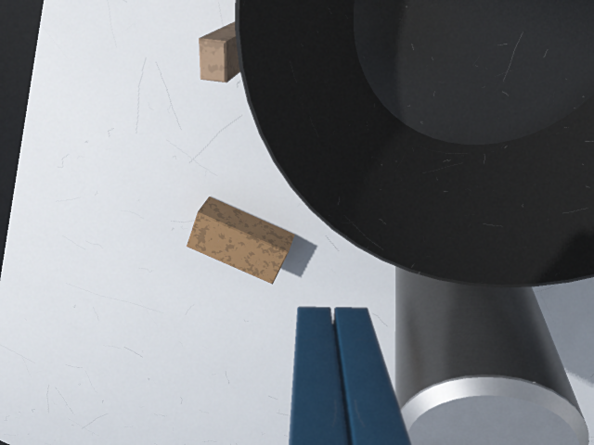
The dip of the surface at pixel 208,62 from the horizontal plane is 0 deg.
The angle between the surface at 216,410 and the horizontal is 0 deg.
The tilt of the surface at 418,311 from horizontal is 90 deg.
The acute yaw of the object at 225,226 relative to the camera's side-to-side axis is 22 deg.
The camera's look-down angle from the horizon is 57 deg.
